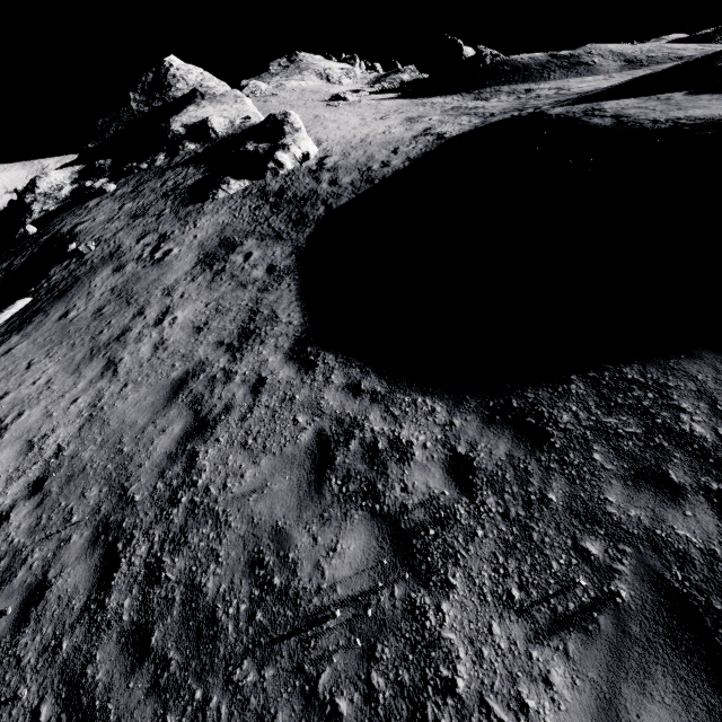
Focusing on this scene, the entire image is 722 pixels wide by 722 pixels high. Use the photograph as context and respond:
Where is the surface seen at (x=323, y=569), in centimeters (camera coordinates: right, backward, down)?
(-42, -403, 232)

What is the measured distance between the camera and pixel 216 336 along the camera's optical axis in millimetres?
8898

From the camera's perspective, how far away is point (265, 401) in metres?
6.49

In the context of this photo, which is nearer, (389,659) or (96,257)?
(389,659)

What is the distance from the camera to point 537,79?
31.5 meters

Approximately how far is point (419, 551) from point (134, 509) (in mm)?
4245

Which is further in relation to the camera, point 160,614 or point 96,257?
point 96,257

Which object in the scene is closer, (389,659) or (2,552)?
(389,659)

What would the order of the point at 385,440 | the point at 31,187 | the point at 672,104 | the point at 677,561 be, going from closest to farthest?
the point at 677,561
the point at 385,440
the point at 672,104
the point at 31,187

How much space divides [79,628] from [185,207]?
1952cm

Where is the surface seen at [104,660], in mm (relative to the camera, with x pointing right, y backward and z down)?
(-2827, -3977, 3299)

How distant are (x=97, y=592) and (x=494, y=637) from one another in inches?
187

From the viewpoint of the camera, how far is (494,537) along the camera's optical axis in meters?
3.86

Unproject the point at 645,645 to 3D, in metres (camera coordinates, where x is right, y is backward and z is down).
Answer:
(2.31, -2.92, 2.31)

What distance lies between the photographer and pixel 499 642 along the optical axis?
3.19 metres

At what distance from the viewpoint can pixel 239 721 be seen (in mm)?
3299

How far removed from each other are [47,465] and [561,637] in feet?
27.4

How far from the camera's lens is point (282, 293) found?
32.6ft

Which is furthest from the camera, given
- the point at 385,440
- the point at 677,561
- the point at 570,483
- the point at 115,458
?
the point at 115,458

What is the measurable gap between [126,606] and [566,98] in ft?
88.5

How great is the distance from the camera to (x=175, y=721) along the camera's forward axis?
11.3 ft

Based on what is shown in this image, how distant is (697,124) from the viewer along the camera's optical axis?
26.2 feet

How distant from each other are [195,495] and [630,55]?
45.4 m
